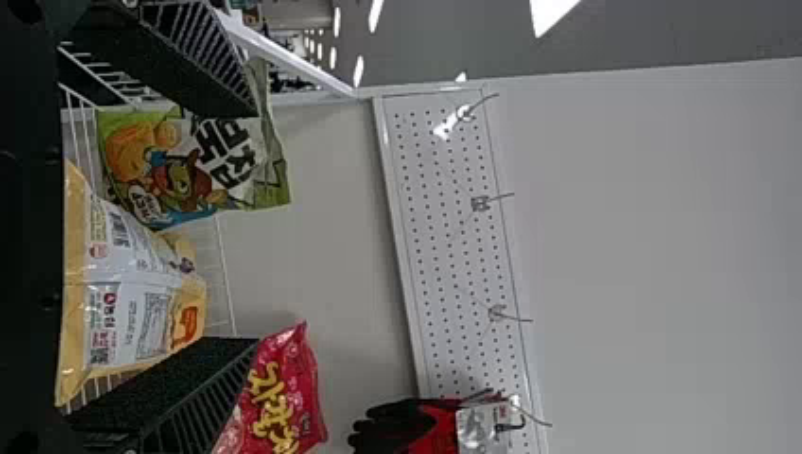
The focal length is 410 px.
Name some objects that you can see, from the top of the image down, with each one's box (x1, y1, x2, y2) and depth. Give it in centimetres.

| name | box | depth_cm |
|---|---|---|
| green snack bag | [96, 59, 289, 231] | 43.8 |
| white pegboard panel | [375, 91, 547, 454] | 65.1 |
| metal pegboard hook | [456, 93, 501, 123] | 66.3 |
| yellow snack bag | [55, 163, 206, 407] | 35.3 |
| metal pegboard hook | [471, 193, 514, 212] | 66.5 |
| metal pegboard hook | [488, 305, 533, 323] | 66.0 |
| red snack bag | [212, 323, 327, 454] | 53.7 |
| red and black glove | [348, 399, 460, 454] | 55.4 |

